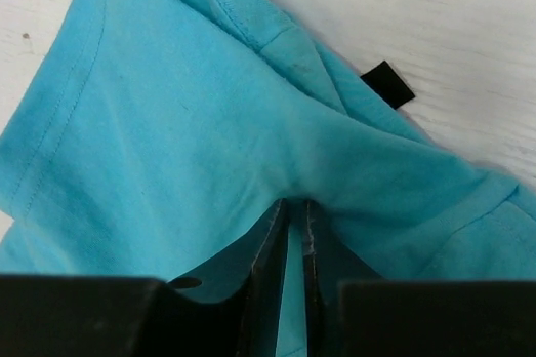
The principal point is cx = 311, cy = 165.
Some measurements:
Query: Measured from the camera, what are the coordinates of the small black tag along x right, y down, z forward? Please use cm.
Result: 2.3, -2.9, 13.4
